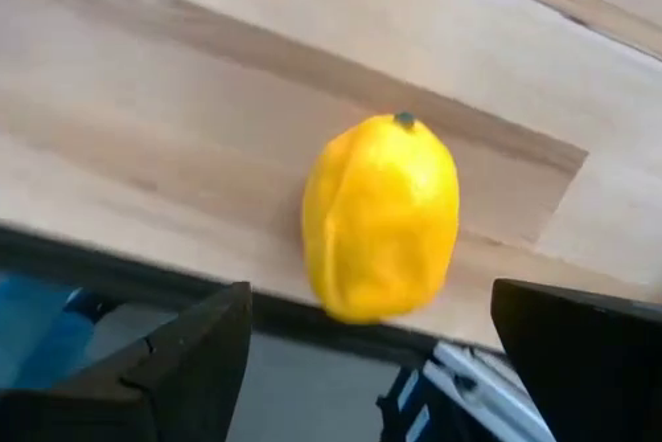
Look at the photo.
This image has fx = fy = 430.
Judging by the image, how wide do you think the yellow lemon is? Reply in plain English. In reality, the yellow lemon is 4.5 centimeters wide.
Depth estimate for the yellow lemon, please. Reply in plain English. From the lens, the yellow lemon is about 11.1 centimeters away.
